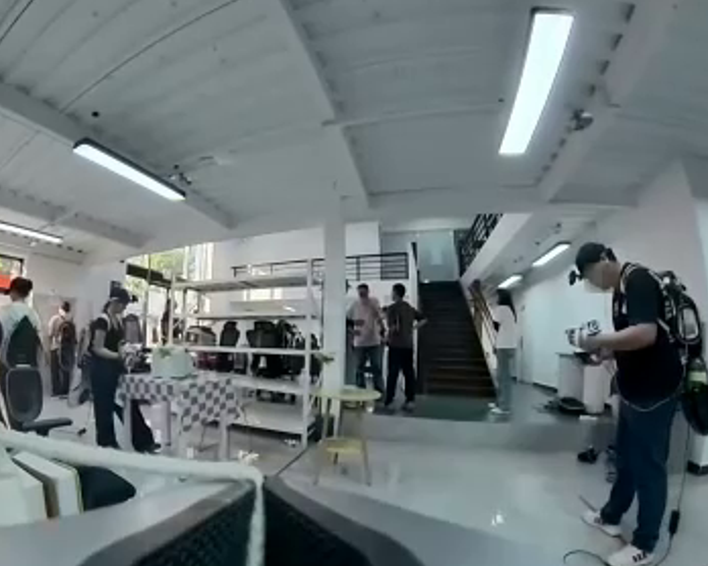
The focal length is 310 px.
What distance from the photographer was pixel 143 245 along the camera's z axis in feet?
13.544

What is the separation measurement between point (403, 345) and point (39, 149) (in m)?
4.560

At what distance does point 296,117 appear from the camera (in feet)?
7.816

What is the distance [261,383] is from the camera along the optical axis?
3267mm

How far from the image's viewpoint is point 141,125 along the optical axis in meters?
2.075

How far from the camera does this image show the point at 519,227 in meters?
4.193

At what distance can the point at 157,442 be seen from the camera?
2478mm

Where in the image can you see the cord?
(70, 450)

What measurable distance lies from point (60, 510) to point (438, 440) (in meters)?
3.762

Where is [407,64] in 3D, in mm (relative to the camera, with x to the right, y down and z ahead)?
(427, -1464, 1949)

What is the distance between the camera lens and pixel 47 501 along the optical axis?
0.739 ft

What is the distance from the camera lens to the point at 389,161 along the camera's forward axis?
10.236 feet

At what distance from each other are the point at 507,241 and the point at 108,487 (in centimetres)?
522.7

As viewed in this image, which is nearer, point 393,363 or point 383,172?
point 383,172

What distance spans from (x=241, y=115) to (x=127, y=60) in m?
0.964

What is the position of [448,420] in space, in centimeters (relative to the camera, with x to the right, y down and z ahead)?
(116.2, 155.0, 343.7)

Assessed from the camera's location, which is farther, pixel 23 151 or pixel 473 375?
pixel 473 375

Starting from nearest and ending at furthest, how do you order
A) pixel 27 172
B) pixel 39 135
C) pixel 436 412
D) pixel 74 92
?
pixel 74 92 → pixel 39 135 → pixel 27 172 → pixel 436 412
